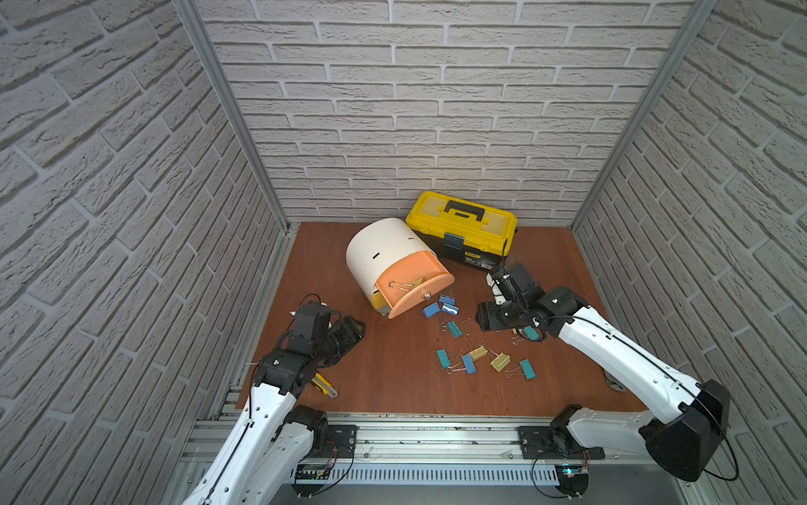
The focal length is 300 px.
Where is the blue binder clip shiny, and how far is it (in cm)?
(451, 309), 98.0 cm
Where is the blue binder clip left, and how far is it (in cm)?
(433, 308), 98.2 cm
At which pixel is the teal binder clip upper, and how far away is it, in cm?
(454, 328), 94.2 cm
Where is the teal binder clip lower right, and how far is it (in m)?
(524, 368), 0.870 m
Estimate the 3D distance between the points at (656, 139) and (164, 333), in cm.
134.2
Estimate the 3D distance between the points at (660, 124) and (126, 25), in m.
1.250
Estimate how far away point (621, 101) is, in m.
0.893
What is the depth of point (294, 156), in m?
1.026
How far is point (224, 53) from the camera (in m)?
0.797
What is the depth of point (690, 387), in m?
0.418
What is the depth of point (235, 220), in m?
0.927
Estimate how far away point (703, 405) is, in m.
0.401
